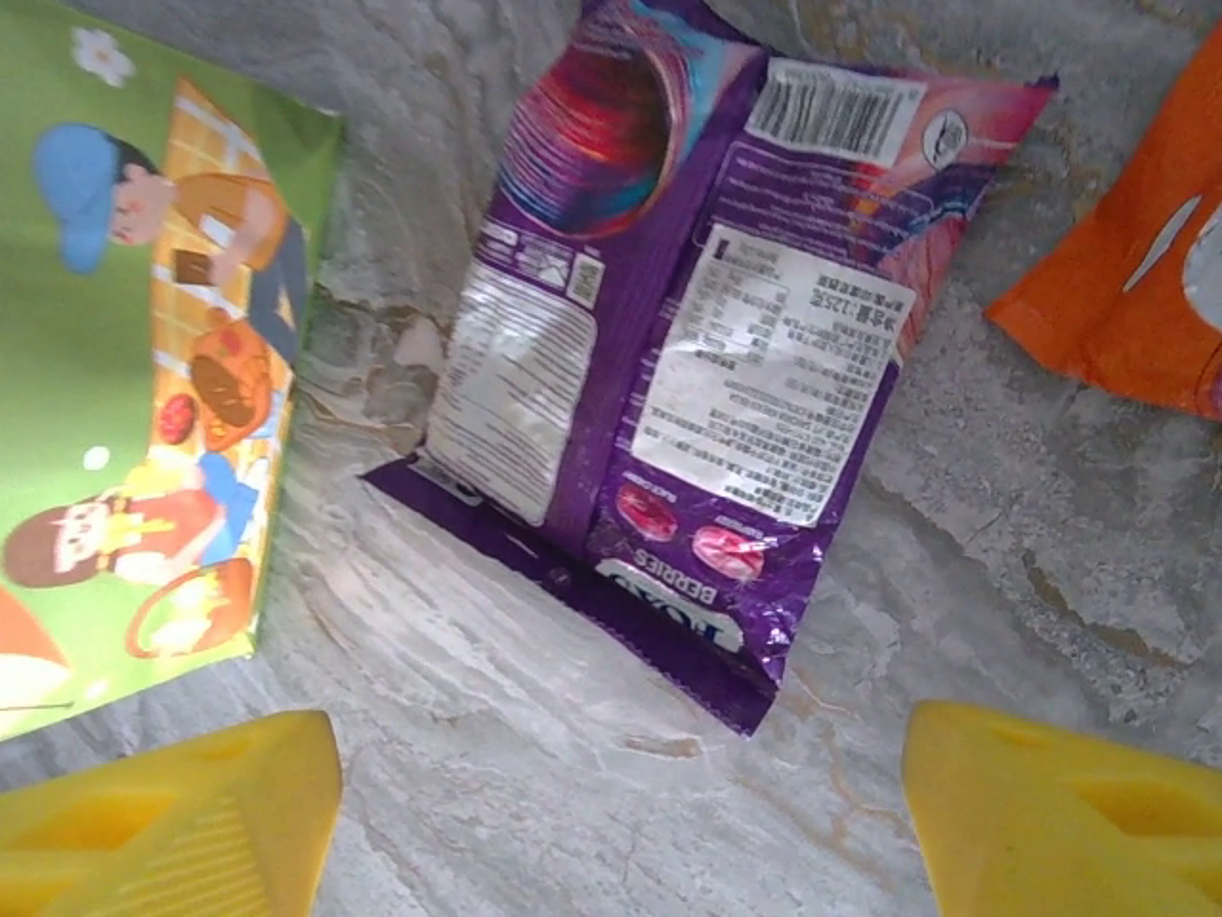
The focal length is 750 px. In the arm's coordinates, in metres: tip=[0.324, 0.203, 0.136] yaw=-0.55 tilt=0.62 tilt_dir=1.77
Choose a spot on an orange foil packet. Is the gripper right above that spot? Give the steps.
Orange foil packet: at (1117, 310)
Going straight down, the gripper lands at: (796, 598)
Error right in the picture ≈ 0.068 m
Error up in the picture ≈ 0.064 m
Picture right, in the arm's axes = (cos(yaw), sin(yaw)) = (cos(-0.55), sin(-0.55)) = (0.853, -0.523)
Picture up, in the arm's axes = (-sin(yaw), cos(yaw)) = (0.523, 0.853)
Move = error right · picture right + error up · picture up = 0.068 · (0.853, -0.523) + 0.064 · (0.523, 0.853) = (0.091, 0.019) m
Goal = tip + move = (0.324, 0.203) + (0.091, 0.019) = (0.415, 0.222) m
Length of the move = √(0.091² + 0.019²) = 0.093 m
Lined up (within 0.02 m)? 0.093 ≥ 0.02, so no
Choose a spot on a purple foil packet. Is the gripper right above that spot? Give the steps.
Purple foil packet: at (728, 220)
Going straight down, the gripper lands at: (796, 598)
Error right in the picture ≈ -0.010 m
Error up in the picture ≈ 0.089 m
Picture right, in the arm's axes = (cos(yaw), sin(yaw)) = (cos(-0.55), sin(-0.55)) = (0.853, -0.523)
Picture up, in the arm's axes = (-sin(yaw), cos(yaw)) = (0.523, 0.853)
Move = error right · picture right + error up · picture up = -0.010 · (0.853, -0.523) + 0.089 · (0.523, 0.853) = (0.038, 0.081) m
Goal = tip + move = (0.324, 0.203) + (0.038, 0.081) = (0.362, 0.284) m
Length of the move = √(0.038² + 0.081²) = 0.089 m
Lined up (within 0.02 m)? 0.089 ≥ 0.02, so no
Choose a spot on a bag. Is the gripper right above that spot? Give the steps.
Bag: at (167, 182)
Going straight down, the gripper lands at: (796, 598)
Error right in the picture ≈ -0.158 m
Error up in the picture ≈ 0.112 m
Picture right, in the arm's axes = (cos(yaw), sin(yaw)) = (cos(-0.55), sin(-0.55)) = (0.853, -0.523)
Picture up, in the arm's axes = (-sin(yaw), cos(yaw)) = (0.523, 0.853)
Move = error right · picture right + error up · picture up = -0.158 · (0.853, -0.523) + 0.112 · (0.523, 0.853) = (-0.076, 0.178) m
Goal = tip + move = (0.324, 0.203) + (-0.076, 0.178) = (0.248, 0.381) m
Length of the move = √((-0.076)² + 0.178²) = 0.194 m
Lined up (within 0.02 m)? 0.194 ≥ 0.02, so no
